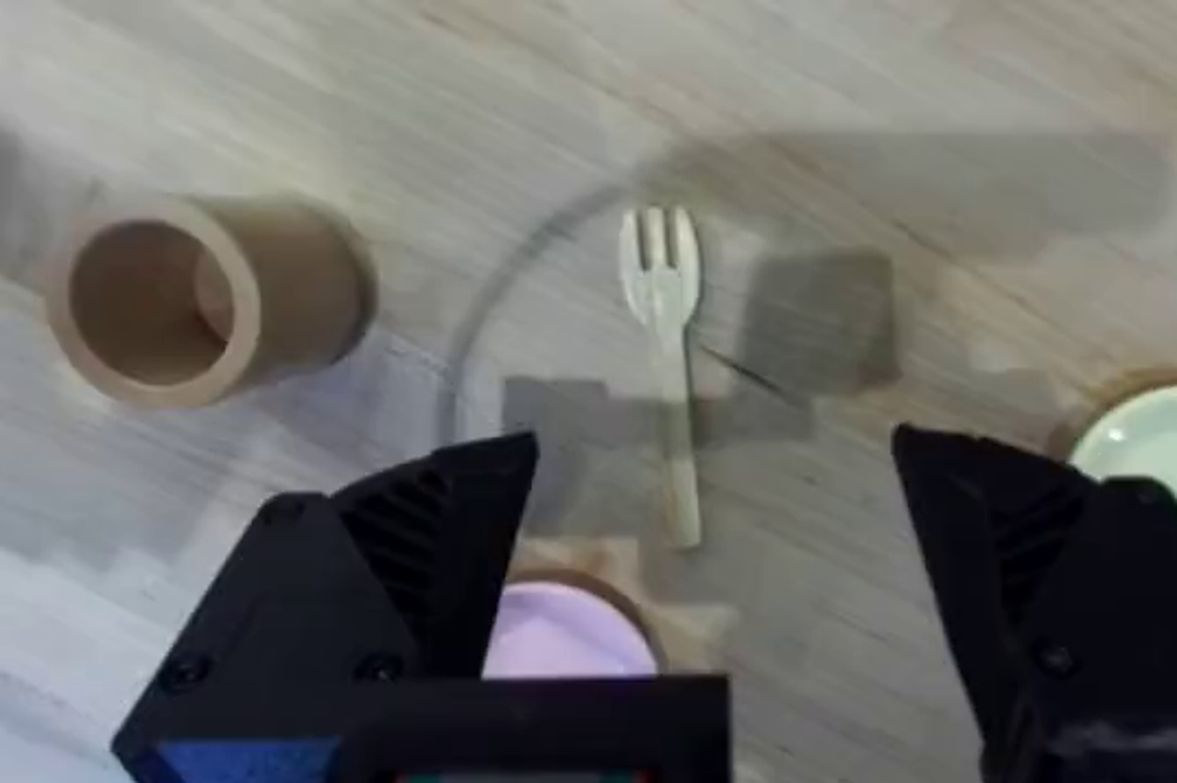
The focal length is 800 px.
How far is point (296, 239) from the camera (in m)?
0.235
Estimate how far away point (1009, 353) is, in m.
0.260
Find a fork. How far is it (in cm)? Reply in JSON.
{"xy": [661, 263], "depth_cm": 25.8}
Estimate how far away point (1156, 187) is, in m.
0.250
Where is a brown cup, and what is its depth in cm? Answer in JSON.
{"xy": [208, 287], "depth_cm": 25.0}
